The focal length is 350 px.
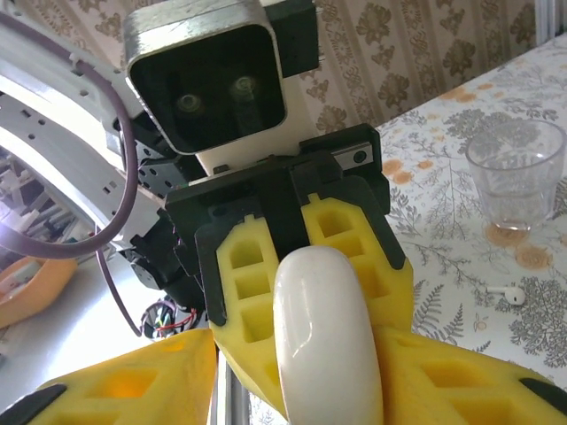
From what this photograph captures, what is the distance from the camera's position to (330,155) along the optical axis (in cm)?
13.7

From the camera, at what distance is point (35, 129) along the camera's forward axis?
0.341 m

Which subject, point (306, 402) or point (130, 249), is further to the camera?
point (130, 249)

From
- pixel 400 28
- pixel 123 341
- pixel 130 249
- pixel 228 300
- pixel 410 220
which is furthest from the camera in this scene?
pixel 400 28

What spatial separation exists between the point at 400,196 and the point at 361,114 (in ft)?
1.012

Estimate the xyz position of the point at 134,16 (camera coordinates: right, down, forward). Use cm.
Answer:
(-4.2, -5.5, 9.5)

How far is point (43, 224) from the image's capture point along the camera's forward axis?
1154mm

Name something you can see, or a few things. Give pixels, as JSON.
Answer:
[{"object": "clear glass", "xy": [514, 173]}]

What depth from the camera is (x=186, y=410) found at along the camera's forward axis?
0.228 ft

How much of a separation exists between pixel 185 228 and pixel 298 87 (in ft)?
0.233

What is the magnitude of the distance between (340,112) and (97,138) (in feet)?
1.804

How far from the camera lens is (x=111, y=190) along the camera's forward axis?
15.13 inches

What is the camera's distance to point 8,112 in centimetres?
32.9

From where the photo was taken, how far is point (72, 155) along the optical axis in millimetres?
362

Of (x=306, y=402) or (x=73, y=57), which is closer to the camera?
(x=306, y=402)

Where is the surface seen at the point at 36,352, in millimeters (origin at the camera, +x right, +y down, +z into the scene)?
(-451, 255, 619)

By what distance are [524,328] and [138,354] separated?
33.0 centimetres

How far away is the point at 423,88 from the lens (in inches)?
28.42
